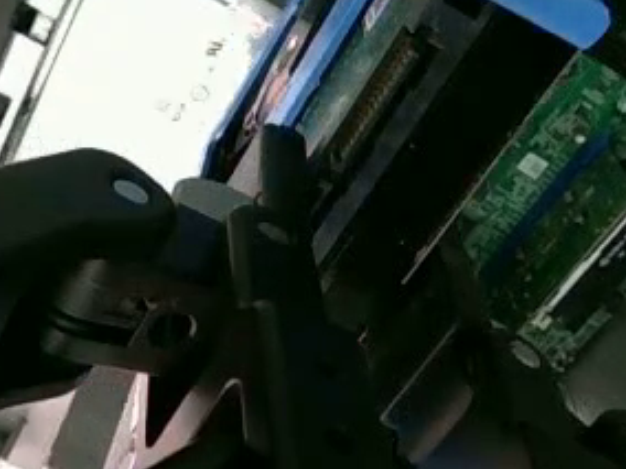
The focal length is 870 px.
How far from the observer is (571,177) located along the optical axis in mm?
466

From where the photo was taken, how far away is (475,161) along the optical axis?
0.135 metres

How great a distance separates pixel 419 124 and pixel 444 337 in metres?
0.032

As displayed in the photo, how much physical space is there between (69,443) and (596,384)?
29.6 cm

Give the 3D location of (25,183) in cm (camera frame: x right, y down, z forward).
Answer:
(-3.4, -0.6, 10.2)

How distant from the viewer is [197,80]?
31.3 cm

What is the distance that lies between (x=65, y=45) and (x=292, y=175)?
202 mm

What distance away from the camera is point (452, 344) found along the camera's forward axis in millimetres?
128

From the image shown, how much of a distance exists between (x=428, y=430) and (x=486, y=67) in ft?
0.175

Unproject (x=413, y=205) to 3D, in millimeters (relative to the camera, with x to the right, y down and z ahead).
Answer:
(16, -4, 137)

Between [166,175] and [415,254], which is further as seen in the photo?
[166,175]

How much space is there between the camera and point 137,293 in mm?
110

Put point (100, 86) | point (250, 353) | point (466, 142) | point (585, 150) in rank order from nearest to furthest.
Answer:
point (250, 353) → point (466, 142) → point (100, 86) → point (585, 150)

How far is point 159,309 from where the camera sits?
11.0 centimetres

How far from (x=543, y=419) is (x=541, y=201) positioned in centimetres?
38.7

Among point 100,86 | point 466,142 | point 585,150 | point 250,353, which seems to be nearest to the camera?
point 250,353

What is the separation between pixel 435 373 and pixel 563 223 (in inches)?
13.46

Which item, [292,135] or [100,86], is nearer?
[292,135]

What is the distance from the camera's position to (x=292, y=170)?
0.135 metres

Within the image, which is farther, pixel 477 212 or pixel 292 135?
pixel 477 212

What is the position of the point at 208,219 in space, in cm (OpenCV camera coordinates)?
(-1.5, -0.2, 12.2)

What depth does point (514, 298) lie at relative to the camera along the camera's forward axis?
45.7cm

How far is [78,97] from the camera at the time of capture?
31.8 centimetres
